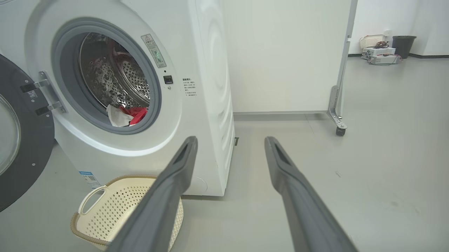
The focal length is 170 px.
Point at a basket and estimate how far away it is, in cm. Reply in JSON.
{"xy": [97, 223], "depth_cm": 52.7}
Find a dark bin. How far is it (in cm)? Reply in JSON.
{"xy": [402, 41], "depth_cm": 202.5}
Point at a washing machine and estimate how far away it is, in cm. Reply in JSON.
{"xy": [155, 72], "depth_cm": 44.2}
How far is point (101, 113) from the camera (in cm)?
58.4
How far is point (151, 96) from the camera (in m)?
0.476
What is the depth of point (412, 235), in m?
0.487
